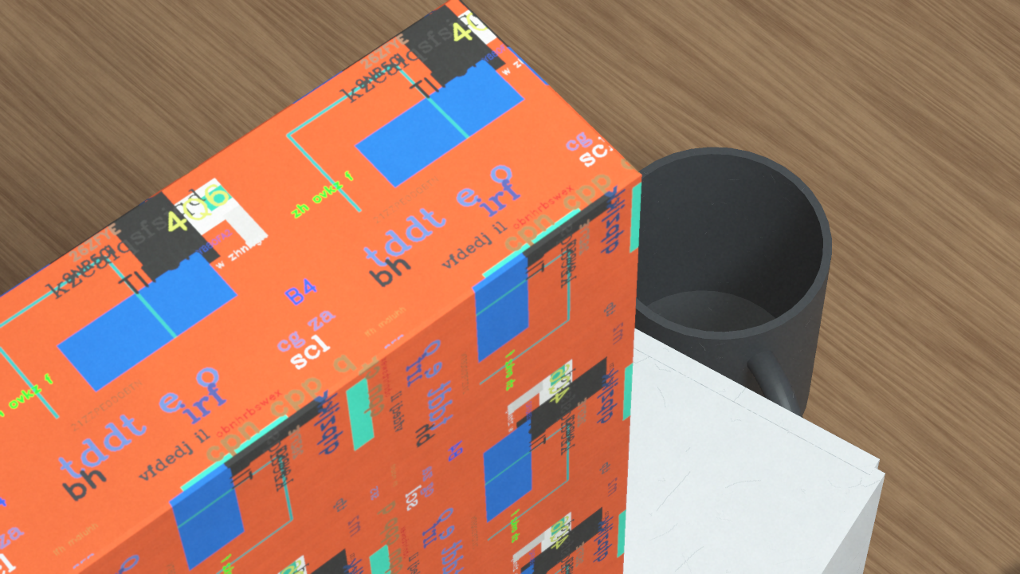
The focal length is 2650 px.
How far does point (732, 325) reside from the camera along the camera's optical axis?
992 mm

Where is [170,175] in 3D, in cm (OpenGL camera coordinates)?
(-13.3, 4.3, -103.7)

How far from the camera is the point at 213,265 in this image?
1.535ft

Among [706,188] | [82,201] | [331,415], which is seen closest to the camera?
[331,415]

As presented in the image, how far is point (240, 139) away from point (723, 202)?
0.483 m

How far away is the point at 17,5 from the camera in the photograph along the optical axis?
1082mm

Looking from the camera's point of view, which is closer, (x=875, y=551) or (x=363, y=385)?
(x=363, y=385)

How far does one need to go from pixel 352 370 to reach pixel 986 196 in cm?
60.9

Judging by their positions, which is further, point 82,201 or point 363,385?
point 82,201

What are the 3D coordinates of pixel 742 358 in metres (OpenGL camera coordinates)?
(0.078, -0.024, -0.896)

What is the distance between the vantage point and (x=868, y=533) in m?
0.795

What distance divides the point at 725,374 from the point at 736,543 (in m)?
0.153

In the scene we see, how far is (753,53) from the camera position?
106.3 centimetres

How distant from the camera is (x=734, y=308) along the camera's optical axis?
0.996m

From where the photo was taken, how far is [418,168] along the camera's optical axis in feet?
1.569

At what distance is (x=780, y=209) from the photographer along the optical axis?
93.6cm

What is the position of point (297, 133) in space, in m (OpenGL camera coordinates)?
(-0.039, 0.028, -0.483)

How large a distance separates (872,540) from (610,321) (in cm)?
45.7

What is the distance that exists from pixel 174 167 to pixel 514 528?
1.679 ft

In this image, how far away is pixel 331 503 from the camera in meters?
0.485

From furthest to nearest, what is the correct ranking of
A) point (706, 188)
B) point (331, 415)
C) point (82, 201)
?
point (82, 201)
point (706, 188)
point (331, 415)

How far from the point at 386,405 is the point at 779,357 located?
17.68 inches

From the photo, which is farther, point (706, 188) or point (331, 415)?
point (706, 188)
